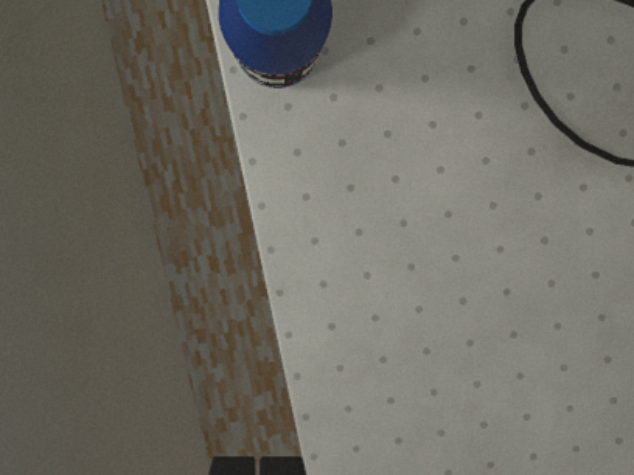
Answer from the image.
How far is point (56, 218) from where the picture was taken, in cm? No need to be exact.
It's roughly 72 centimeters from the lens.
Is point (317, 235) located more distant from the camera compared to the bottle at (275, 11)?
yes
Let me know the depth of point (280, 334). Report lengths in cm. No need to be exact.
About 45 centimeters from the camera.
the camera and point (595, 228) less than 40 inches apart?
yes
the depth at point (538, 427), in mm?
472 millimeters.
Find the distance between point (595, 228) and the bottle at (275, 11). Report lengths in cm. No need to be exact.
Somewhere around 28 centimeters.
